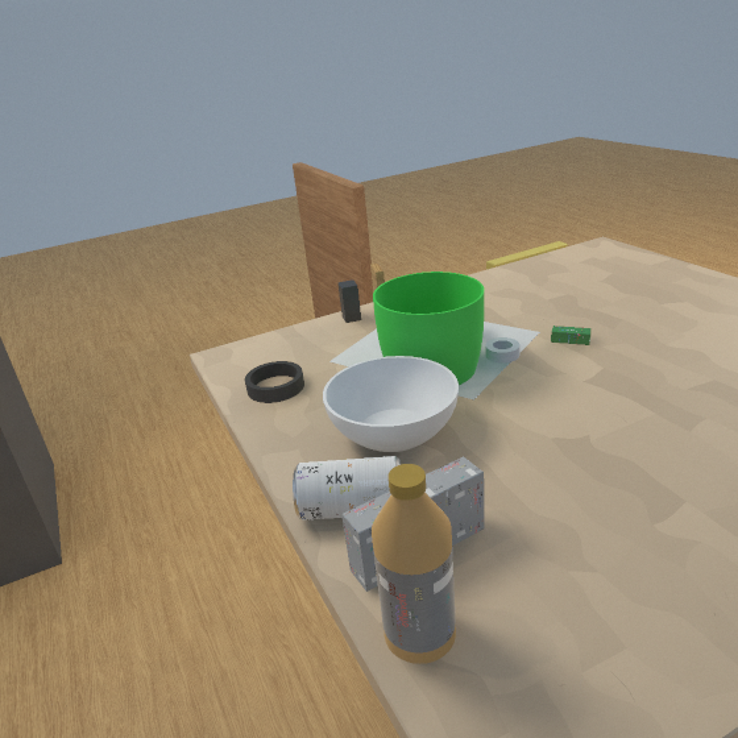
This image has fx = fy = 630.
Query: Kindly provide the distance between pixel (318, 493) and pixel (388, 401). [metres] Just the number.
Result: 0.260
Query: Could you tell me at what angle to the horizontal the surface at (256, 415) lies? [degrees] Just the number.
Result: 0
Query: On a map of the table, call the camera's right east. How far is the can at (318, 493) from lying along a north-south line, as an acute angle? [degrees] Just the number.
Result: 86
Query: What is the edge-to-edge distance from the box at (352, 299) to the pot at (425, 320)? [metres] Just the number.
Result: 0.162
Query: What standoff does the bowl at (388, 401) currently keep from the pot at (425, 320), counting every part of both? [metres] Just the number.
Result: 0.008
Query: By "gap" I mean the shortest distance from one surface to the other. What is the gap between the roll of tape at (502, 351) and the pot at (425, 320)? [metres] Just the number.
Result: 0.018
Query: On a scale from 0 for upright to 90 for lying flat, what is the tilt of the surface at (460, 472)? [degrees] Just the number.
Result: 90
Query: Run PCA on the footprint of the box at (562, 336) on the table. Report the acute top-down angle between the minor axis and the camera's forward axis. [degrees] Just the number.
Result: 21
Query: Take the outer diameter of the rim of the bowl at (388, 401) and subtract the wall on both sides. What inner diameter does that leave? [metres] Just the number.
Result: 0.175
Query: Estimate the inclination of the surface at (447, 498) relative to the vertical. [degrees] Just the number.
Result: 1
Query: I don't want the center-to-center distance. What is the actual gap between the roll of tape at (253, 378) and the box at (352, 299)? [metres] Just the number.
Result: 0.204
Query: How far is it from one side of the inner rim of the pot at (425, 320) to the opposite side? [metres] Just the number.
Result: 0.163
